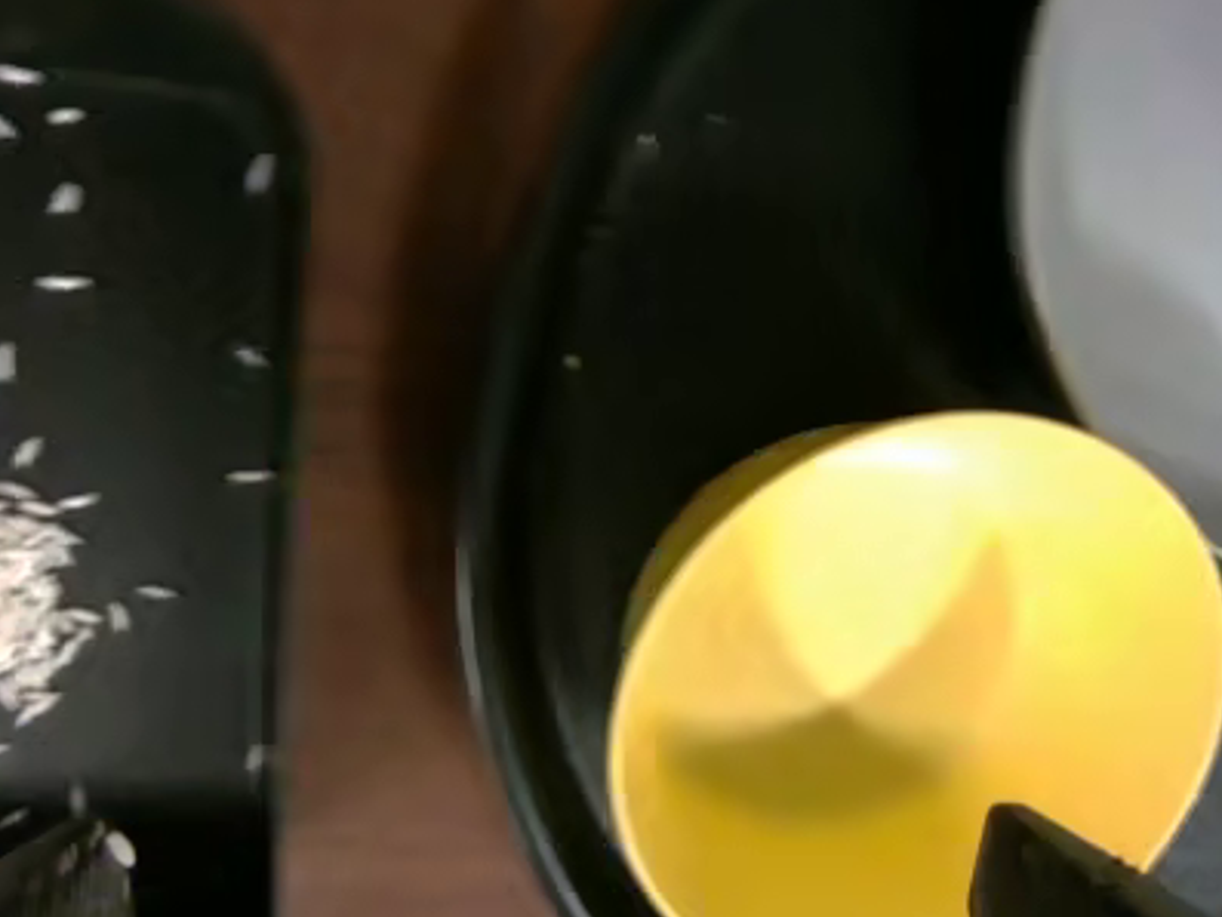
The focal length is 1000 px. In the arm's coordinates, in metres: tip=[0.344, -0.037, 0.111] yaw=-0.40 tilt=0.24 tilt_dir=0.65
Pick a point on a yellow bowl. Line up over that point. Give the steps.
Yellow bowl: at (931, 632)
Where the gripper would land: (489, 555)
Offset right in the picture ~ 0.101 m
Offset up in the picture ~ -0.025 m
Picture right, in the arm's axes = (cos(yaw), sin(yaw)) = (cos(-0.40), sin(-0.40)) = (0.921, -0.389)
Picture up, in the arm's axes = (-sin(yaw), cos(yaw)) = (0.389, 0.921)
Move = offset right * picture right + offset up * picture up = 0.101 * (0.921, -0.389) + (-0.025) * (0.389, 0.921) = (0.083, -0.062) m
New position = tip + move = (0.344, -0.037) + (0.083, -0.062) = (0.427, -0.099) m
Length of the move = sqrt(0.083**2 + (-0.062)**2) = 0.104 m
Already lined up (within 0.02 m)? 0.104 >= 0.02, so no
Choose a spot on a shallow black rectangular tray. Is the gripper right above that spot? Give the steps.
Shallow black rectangular tray: at (158, 407)
Where the gripper would land: (489, 555)
Offset right in the picture ~ -0.064 m
Offset up in the picture ~ 0.027 m
Picture right, in the arm's axes = (cos(yaw), sin(yaw)) = (cos(-0.40), sin(-0.40)) = (0.921, -0.389)
Picture up, in the arm's axes = (-sin(yaw), cos(yaw)) = (0.389, 0.921)
Move = offset right * picture right + offset up * picture up = -0.064 * (0.921, -0.389) + 0.027 * (0.389, 0.921) = (-0.048, 0.050) m
New position = tip + move = (0.344, -0.037) + (-0.048, 0.050) = (0.296, 0.013) m
Length of the move = sqrt((-0.048)**2 + 0.050**2) = 0.069 m
Lined up (within 0.02 m)? 0.069 >= 0.02, so no
